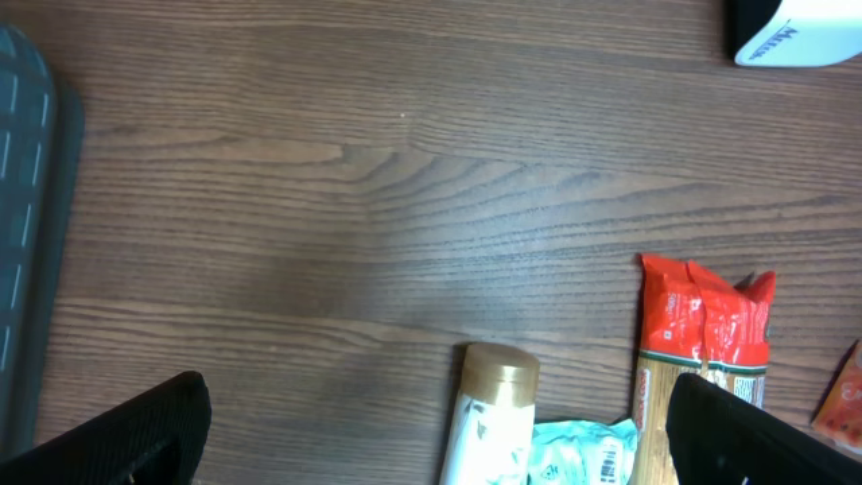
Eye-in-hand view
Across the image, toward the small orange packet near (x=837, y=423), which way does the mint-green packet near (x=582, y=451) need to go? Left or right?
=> right
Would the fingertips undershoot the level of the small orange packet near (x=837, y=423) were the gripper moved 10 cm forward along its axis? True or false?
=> true
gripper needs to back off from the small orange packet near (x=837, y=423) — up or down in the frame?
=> up
